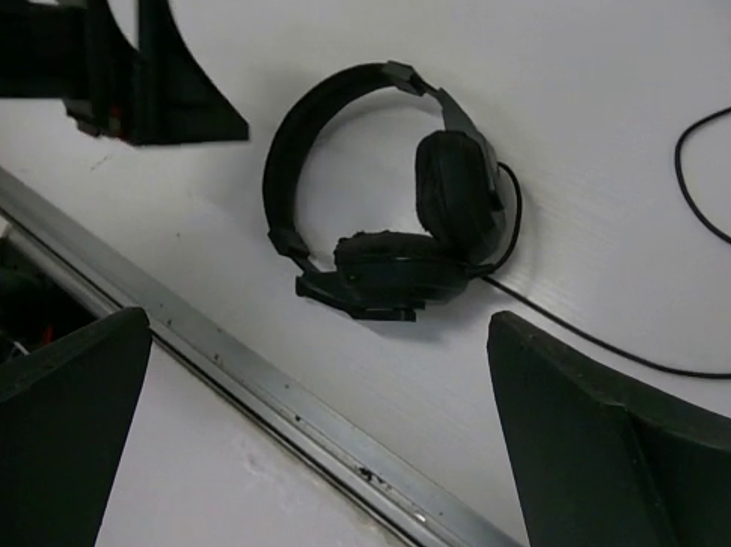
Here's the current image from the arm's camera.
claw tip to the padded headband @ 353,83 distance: 33.2 cm
